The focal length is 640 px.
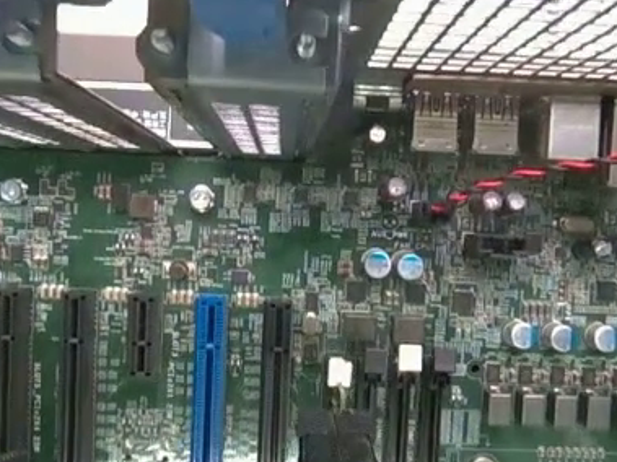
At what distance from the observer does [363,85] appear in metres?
0.174

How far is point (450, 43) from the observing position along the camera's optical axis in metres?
0.132

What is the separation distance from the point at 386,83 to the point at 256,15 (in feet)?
0.302

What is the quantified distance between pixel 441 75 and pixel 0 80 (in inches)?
4.25

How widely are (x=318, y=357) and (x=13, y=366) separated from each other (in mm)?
94

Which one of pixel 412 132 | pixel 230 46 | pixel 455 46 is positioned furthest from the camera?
pixel 412 132

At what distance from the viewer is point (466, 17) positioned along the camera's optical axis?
0.369ft

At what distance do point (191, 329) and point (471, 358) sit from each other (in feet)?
0.293

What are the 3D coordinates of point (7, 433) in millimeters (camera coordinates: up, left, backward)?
(-62, 91, -192)

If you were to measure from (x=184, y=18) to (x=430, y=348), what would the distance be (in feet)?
0.462

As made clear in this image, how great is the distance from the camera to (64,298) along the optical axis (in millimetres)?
191

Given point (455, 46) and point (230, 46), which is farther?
point (455, 46)

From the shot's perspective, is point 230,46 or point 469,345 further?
point 469,345

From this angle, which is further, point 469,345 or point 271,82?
point 469,345

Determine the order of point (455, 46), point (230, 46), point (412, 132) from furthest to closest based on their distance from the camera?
point (412, 132), point (455, 46), point (230, 46)

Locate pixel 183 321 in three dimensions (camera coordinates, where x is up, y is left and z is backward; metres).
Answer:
(-0.028, 0.039, -0.201)

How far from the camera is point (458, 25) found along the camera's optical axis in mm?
117

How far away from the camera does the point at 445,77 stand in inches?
6.51

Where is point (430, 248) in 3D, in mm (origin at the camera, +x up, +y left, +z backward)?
(-5, -39, -204)

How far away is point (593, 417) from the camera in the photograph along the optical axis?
199mm

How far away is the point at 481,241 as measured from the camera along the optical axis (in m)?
0.195

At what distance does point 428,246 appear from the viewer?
0.203 meters

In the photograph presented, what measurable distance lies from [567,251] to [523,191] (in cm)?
2.4
